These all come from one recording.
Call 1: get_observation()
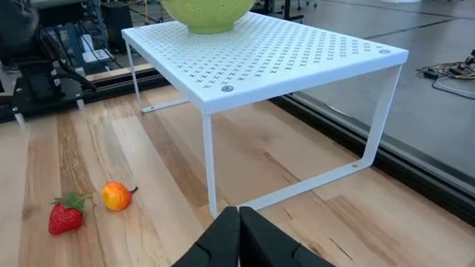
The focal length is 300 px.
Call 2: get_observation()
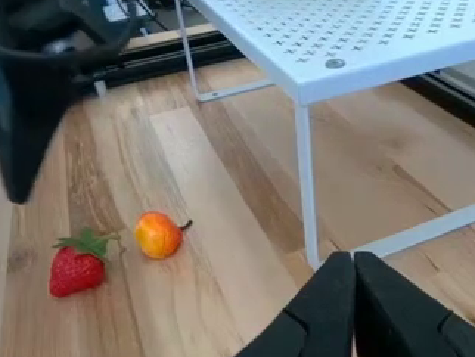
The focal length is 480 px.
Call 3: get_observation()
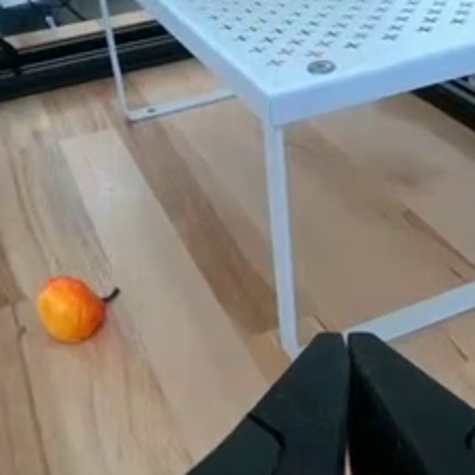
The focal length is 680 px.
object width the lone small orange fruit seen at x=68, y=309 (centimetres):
3.2
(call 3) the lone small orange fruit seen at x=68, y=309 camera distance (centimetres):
32.5
